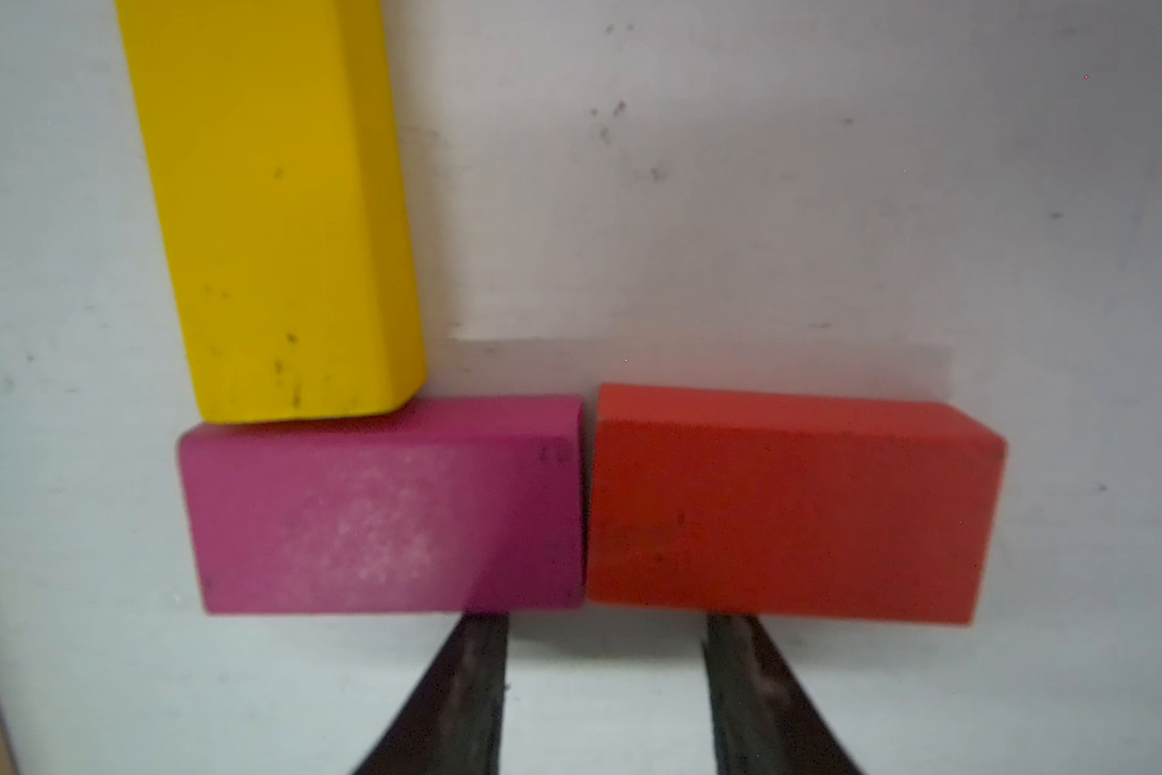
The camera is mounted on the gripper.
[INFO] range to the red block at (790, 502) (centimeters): 8
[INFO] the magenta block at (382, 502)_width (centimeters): 3
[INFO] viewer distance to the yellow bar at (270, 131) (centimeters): 7
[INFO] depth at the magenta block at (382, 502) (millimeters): 80
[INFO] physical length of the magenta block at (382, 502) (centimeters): 6
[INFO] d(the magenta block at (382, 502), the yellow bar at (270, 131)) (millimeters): 52
